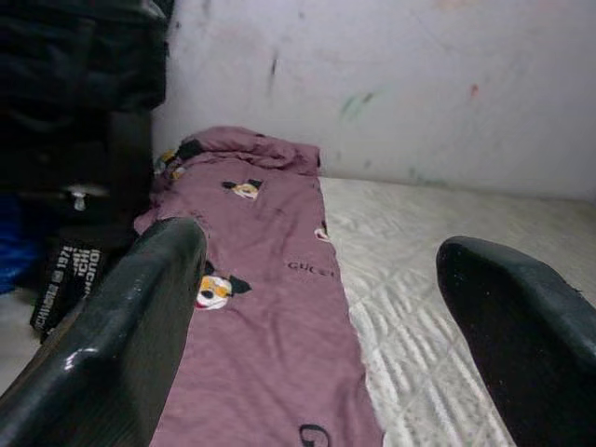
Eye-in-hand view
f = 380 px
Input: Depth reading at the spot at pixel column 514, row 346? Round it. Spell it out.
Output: Seven centimetres.
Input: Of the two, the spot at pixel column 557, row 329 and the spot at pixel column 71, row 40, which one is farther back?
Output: The spot at pixel column 71, row 40.
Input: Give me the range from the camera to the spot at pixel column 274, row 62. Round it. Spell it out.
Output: One hundred twenty-eight centimetres.
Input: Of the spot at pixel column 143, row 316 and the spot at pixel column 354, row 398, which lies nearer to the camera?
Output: The spot at pixel column 143, row 316.
